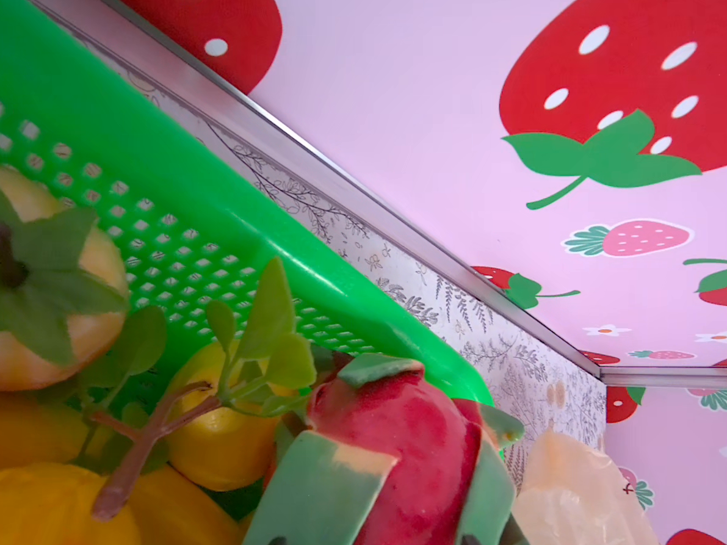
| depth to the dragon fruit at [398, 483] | 0.118 meters |
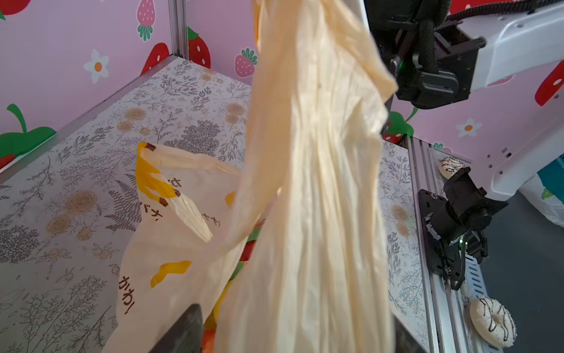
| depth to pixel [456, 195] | 0.466 meters |
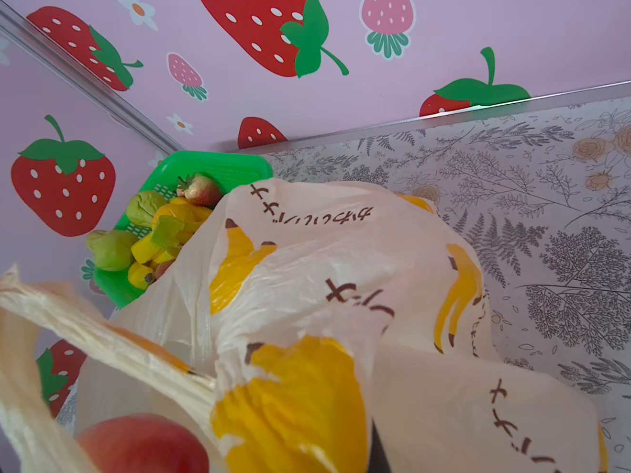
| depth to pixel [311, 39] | 0.447 meters |
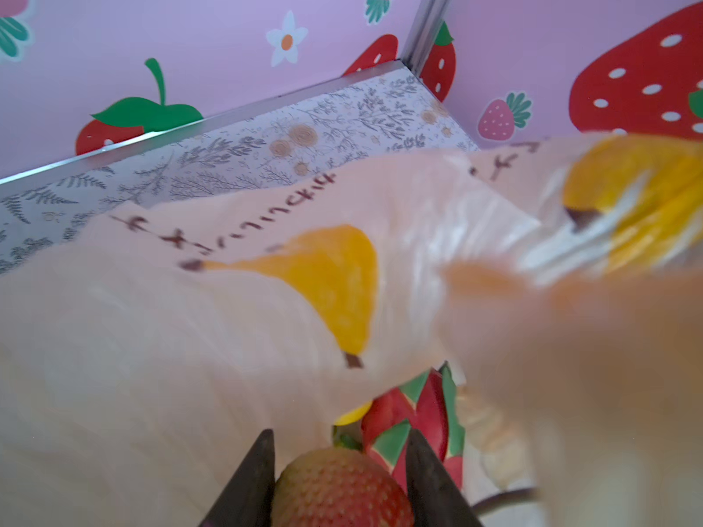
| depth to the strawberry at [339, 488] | 0.067 meters |
